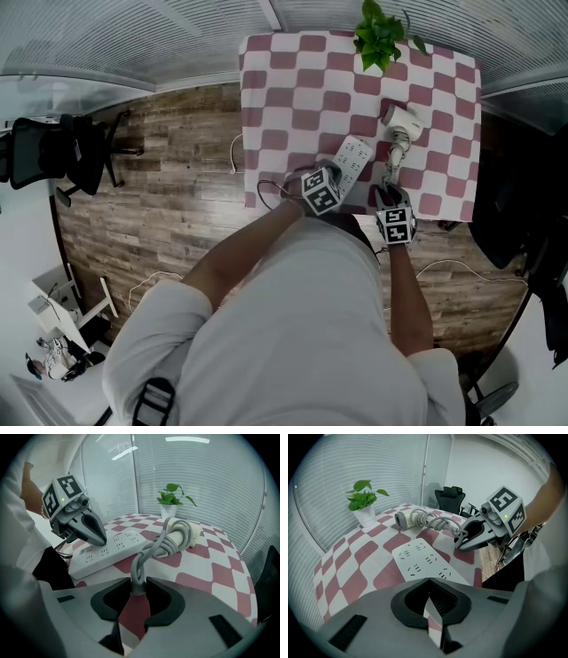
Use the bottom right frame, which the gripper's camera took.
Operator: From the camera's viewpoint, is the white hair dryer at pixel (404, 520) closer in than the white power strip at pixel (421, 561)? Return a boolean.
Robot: false
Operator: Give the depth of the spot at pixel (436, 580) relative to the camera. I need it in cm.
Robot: 9.6 cm
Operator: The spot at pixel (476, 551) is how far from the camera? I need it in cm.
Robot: 21.2 cm
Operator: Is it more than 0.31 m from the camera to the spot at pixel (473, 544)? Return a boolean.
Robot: false
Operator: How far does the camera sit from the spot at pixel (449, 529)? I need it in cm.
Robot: 17.4 cm
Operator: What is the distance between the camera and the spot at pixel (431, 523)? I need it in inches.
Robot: 7.6 in
